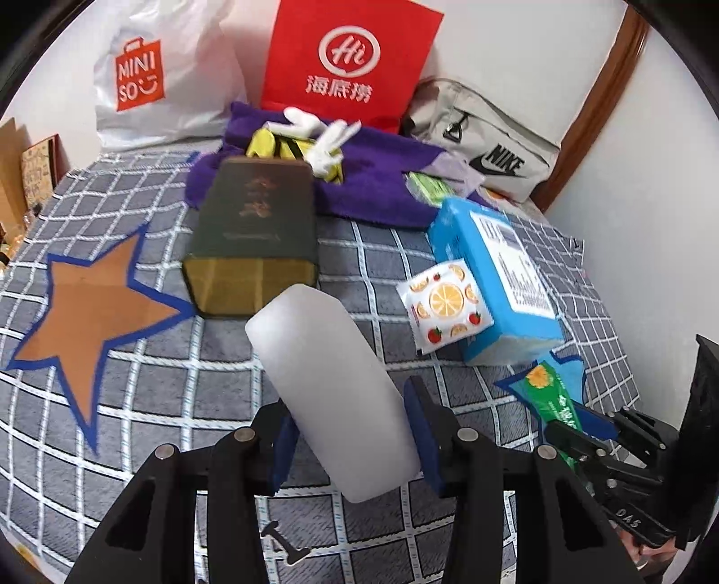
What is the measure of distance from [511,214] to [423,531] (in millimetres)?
489

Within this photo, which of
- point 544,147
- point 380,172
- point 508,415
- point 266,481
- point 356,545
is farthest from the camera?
point 544,147

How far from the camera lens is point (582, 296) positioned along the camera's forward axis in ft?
1.149

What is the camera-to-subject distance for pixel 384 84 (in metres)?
0.306

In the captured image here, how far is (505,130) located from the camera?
14.23 inches

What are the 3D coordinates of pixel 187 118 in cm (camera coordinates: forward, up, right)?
(25.0, 25.9, -22.4)

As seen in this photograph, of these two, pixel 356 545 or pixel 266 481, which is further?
pixel 356 545

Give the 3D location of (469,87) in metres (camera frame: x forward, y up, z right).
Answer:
(0.313, 0.370, 0.189)

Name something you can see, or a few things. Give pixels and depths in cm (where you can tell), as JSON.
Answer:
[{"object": "grey Nike bag", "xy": [485, 144], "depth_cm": 37.6}, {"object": "dark green carton", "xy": [256, 243], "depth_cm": 13.8}, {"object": "blue tissue box", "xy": [494, 279], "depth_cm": 19.2}, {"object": "red Haidilao bag", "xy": [346, 59]}, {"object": "brown star", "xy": [90, 306]}, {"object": "purple towel", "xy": [360, 180]}]

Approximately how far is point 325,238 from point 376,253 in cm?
4.8

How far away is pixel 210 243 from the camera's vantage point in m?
0.131

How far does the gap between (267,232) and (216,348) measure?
81 mm

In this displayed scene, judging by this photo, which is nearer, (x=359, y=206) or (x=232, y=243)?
(x=232, y=243)

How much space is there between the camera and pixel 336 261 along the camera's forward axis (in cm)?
23.2

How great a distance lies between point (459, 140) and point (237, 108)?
0.352 meters

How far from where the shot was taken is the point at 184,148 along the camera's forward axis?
0.273 m

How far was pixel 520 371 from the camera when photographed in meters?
0.223

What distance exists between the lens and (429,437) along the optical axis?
8.0 centimetres
